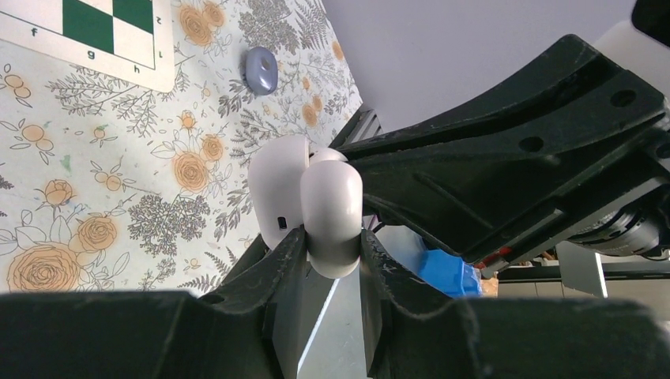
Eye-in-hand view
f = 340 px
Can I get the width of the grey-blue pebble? About 4.3 cm
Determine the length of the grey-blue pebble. About 6.2 cm
